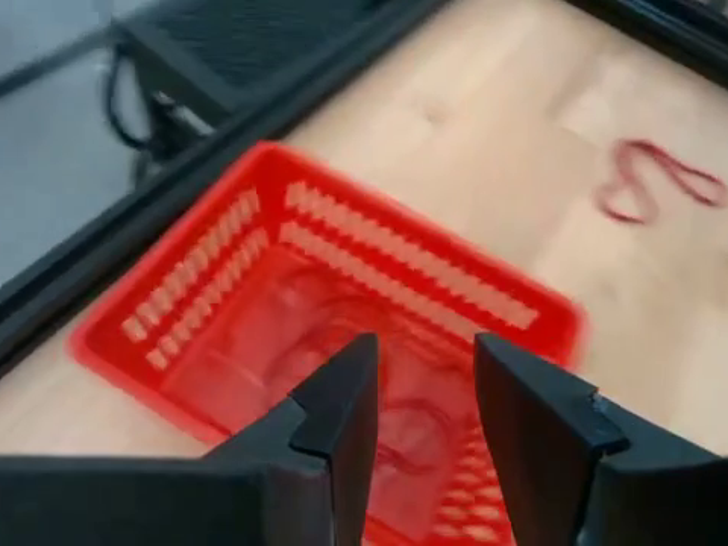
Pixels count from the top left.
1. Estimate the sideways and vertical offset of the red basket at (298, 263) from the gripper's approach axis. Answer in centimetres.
5.2cm to the left; 2.0cm down
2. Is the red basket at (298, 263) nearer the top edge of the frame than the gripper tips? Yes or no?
Yes
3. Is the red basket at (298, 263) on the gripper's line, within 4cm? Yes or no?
No
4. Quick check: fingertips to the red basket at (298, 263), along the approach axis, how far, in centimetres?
13.2cm
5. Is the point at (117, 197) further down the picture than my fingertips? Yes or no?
No
